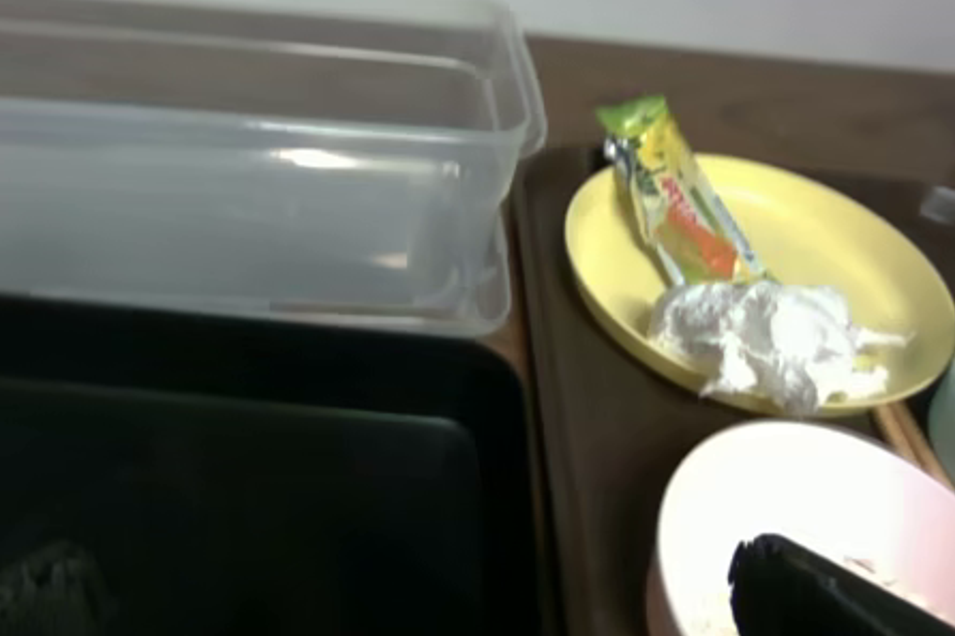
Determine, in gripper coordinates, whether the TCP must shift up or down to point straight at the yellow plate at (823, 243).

To aim directly at the yellow plate at (823, 243), the end effector must shift, in its own frame, down.

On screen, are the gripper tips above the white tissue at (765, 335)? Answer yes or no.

No.

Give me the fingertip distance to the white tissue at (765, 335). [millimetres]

The white tissue at (765, 335) is 232 millimetres away.

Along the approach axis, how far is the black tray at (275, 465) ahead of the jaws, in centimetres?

About 14.6 centimetres.

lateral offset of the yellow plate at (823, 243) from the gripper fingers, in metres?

For the yellow plate at (823, 243): 0.224 metres to the right.

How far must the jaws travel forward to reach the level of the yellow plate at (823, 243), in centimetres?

28.9 centimetres from the fingertips.

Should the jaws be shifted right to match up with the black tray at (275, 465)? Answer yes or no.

No

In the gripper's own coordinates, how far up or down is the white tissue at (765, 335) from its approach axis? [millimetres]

In the tool frame, the vertical correction needed to align with the white tissue at (765, 335) is 51 millimetres down.

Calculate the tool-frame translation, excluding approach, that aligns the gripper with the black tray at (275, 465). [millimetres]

To line the gripper up with the black tray at (275, 465) in its own frame, it should move 52 millimetres to the left and 92 millimetres down.

